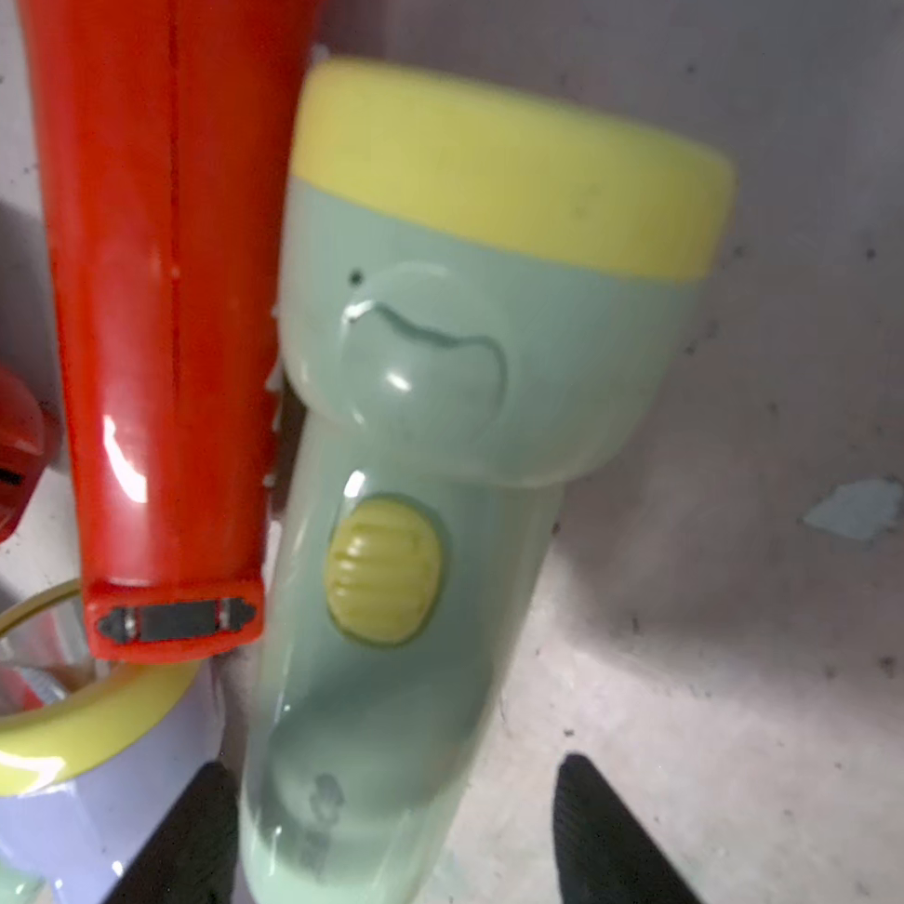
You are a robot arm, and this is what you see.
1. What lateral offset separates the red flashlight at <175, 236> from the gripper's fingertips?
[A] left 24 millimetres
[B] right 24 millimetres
A
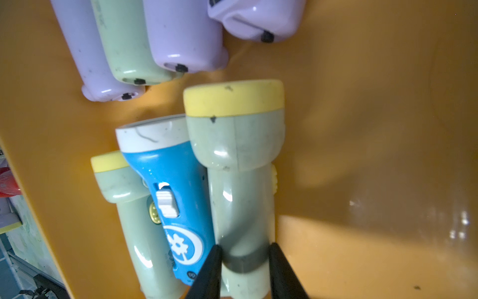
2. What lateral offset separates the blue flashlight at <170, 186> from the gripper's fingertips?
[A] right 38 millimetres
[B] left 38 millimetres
B
